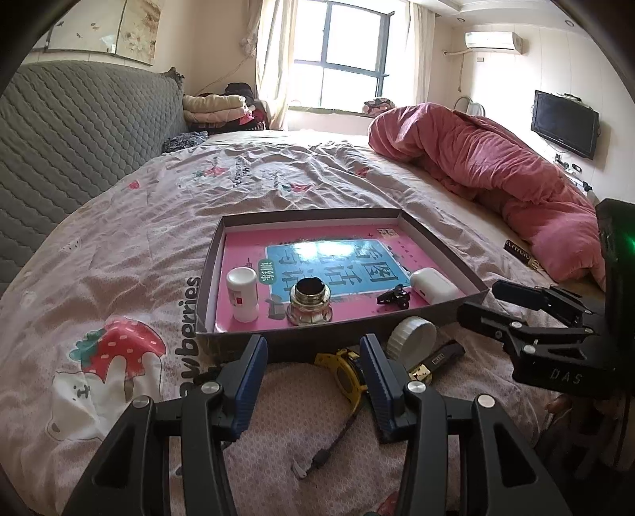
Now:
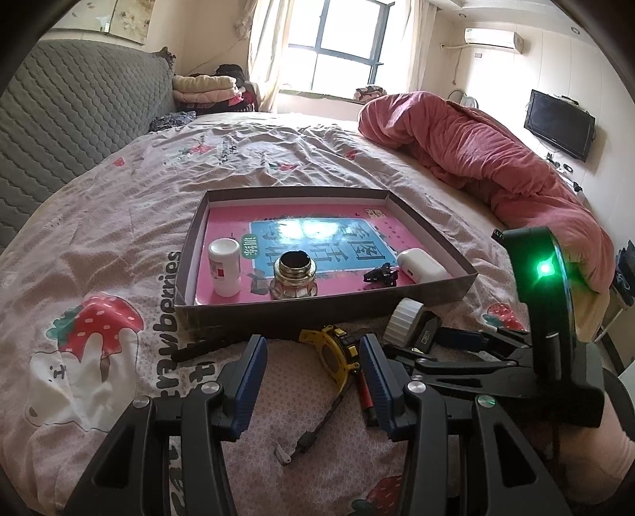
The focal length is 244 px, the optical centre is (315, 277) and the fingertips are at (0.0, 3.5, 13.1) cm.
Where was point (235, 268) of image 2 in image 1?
[253, 296]
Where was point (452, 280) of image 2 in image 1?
[464, 298]
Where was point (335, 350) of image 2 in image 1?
[349, 372]
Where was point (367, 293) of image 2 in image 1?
[381, 316]
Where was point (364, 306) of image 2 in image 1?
[377, 329]
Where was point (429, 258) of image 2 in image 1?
[441, 277]
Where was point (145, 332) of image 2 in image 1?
[168, 356]
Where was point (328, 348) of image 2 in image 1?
[342, 370]
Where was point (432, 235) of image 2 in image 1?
[444, 252]
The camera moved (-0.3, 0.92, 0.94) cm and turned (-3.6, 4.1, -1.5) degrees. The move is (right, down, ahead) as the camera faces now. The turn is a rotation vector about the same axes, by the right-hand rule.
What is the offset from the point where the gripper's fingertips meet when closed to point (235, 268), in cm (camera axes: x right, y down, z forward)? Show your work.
Same point in image 1: (253, 296)
Lens distortion: small
Corrected for the turn = (253, 296) rotated by (3.6, -4.1, 1.5) degrees = (234, 279)
Disparity in y = 279 - 268 = 11 px
Pixels from centre = 279 - 277 = 2 px
Depth = (focal length * move down - pixels from centre * move ahead) / disparity = (244 * 0.92 - 2 * 0.94) / 11 = (224.48 - 1.88) / 11 = 222.6 / 11 = 20.2 cm
Right of the camera: about -6.8 cm
Down from the camera: about -0.8 cm
Offset = (right, down, depth) - fingertips = (-6.8, -0.8, 20.2) - (0.0, 3.5, 13.1) = (-6.8, -4.3, 7.1) cm
Between the fingers? no
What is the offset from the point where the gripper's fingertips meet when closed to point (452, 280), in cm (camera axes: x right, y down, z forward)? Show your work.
Same point in image 1: (464, 298)
Lens distortion: too large to triangulate
Estimated depth: about 22.0 cm
Right of the camera: about 13.9 cm
Down from the camera: about 0.3 cm
Offset = (right, down, depth) - fingertips = (13.9, 0.3, 22.0) - (0.0, 3.5, 13.1) = (13.9, -3.2, 8.9) cm
Between the fingers? no
